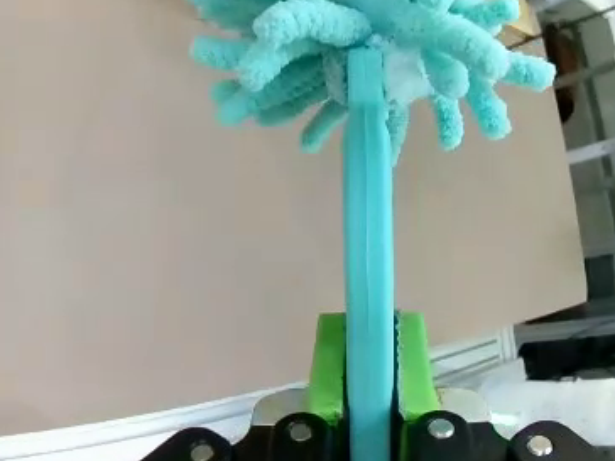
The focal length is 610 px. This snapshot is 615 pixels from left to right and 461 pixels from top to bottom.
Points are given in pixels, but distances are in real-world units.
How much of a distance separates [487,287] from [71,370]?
1.954 feet

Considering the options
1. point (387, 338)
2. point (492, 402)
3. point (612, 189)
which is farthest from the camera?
point (612, 189)

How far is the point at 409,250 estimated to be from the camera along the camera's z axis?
0.75 m

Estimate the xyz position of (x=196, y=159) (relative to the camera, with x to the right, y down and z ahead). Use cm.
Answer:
(-10.5, -6.7, 57.1)

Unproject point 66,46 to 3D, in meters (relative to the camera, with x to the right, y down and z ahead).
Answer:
(-0.213, -0.161, 0.496)

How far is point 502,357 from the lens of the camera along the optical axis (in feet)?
3.64

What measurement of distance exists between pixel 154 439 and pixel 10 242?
30.5cm

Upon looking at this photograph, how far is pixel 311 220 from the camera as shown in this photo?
25.84 inches

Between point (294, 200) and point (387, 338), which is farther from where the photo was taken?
point (294, 200)

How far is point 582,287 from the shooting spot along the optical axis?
1.07 meters

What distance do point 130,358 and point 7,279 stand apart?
12.4 cm

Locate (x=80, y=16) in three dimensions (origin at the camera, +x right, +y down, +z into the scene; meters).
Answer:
(-0.207, -0.193, 0.507)

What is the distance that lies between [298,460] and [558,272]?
3.323 ft

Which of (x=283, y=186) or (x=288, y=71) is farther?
(x=283, y=186)

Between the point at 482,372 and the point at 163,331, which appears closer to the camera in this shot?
the point at 163,331

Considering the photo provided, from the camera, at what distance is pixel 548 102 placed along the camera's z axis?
1102 millimetres

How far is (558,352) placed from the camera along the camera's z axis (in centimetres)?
248.0

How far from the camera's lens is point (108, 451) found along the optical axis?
60.7 cm

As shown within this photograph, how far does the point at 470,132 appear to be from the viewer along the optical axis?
0.89 metres

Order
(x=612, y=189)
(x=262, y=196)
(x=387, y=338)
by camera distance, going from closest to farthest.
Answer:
(x=387, y=338)
(x=262, y=196)
(x=612, y=189)

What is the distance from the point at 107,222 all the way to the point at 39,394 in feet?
0.51

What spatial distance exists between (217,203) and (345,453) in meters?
0.47

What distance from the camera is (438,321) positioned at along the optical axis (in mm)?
771
